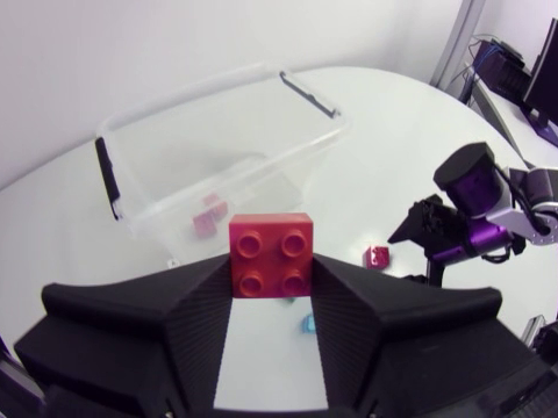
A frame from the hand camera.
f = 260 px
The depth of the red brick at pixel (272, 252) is 9.8 cm.
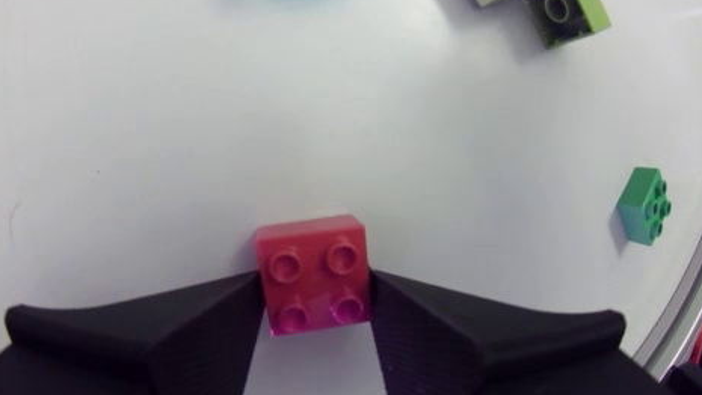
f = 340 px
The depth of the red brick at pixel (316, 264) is 9.6 cm.
